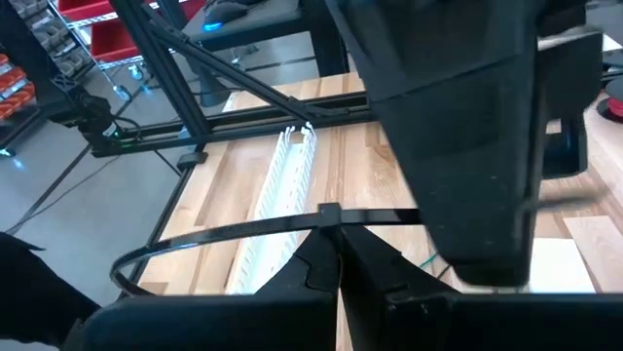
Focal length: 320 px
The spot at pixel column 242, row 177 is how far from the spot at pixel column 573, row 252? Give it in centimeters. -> Looks like 45.2 cm.
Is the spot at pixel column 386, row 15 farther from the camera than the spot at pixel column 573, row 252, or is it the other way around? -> It's the spot at pixel column 573, row 252.
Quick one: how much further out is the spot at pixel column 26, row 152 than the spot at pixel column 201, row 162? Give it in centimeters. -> Estimated 206.5 cm.
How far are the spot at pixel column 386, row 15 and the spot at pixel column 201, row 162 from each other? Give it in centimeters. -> My estimate is 57.2 cm.
